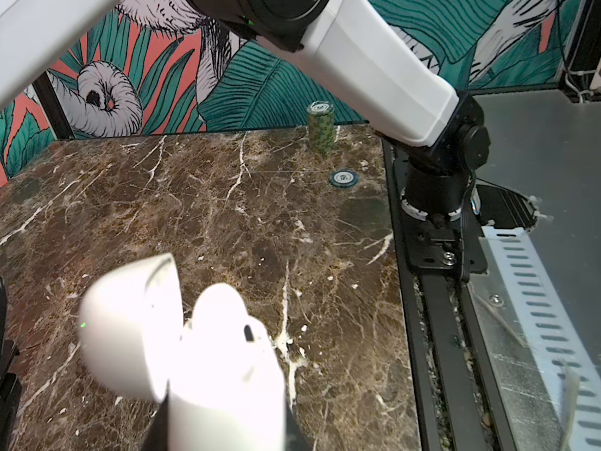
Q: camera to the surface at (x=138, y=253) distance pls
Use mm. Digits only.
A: 467
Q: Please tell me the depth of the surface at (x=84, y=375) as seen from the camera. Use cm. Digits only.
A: 34.3
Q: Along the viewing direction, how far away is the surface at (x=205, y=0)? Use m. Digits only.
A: 0.213
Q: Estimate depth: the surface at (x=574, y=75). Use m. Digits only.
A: 0.672
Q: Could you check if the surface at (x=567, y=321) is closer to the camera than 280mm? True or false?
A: False.
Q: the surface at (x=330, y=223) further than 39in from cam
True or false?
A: False.
